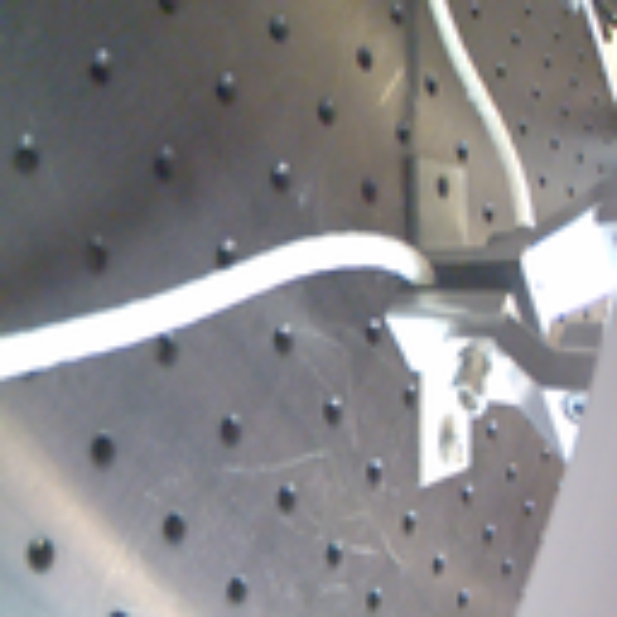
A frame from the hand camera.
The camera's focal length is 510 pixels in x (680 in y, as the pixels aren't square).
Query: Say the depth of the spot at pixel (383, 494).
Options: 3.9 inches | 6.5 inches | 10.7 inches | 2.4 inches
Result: 6.5 inches
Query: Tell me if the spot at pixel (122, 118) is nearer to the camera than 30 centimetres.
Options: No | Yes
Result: Yes
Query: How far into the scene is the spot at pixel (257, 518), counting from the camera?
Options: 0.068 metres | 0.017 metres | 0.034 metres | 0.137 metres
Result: 0.137 metres
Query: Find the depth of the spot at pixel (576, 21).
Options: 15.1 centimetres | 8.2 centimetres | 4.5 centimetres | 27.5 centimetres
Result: 27.5 centimetres
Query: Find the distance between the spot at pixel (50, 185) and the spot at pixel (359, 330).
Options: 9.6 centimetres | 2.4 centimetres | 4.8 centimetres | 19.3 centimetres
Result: 9.6 centimetres
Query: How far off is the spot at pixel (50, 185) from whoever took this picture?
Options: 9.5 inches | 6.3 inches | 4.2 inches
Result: 4.2 inches
